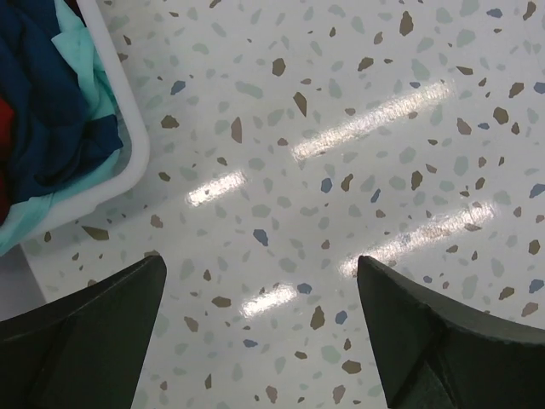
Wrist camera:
what is distance of the spot at (504, 278) to the camera
Give it in centimeters. Answer in a sentence.
Answer: Along the camera's viewing axis, the spot at (504, 278) is 35.5 centimeters out.
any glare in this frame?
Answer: yes, bright light reflections on the surface
So how far away from us is the spot at (223, 185) in this picture? Give it in centimeters. Answer in a sentence.
Answer: Judging by eye, the spot at (223, 185) is 35.9 centimeters from the camera.
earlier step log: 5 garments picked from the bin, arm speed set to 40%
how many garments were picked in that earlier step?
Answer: 5 garments were picked from the bin.
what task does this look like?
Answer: probably handling cloth or laundry from a bin
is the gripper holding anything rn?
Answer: nothing, jaws are open and empty
Straight-line distance, the spot at (37, 86) to the spot at (223, 185)? Give it in centimeters. Answer in a sentence.
Answer: As the crow flies, the spot at (37, 86) to the spot at (223, 185) is 18.0 centimeters.
Depth to the speckled table seen at (358, 170), please. Give it in centimeters. Answer in a sentence.
Answer: The speckled table seen at (358, 170) has a depth from the camera of 35.4 centimeters.
